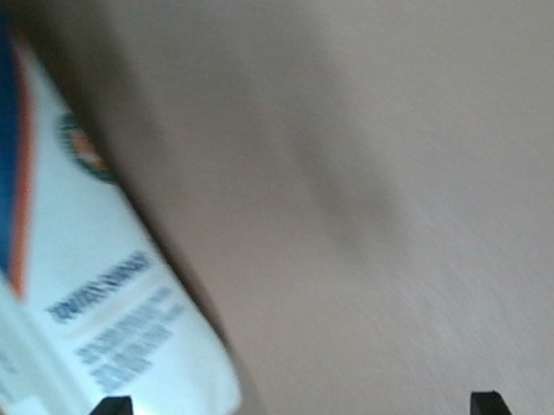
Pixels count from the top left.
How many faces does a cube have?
Six
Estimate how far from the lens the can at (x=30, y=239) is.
20.5cm
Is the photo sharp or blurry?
Blurry
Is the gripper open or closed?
Open
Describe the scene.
A mostly white package with blue and orange bands and blurry dark printing lies at the left on a plain greyish-beige surface. Two dark gripper tips show at the bottom edge, and soft shadows fall across the surface.
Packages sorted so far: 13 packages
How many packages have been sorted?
13 packages
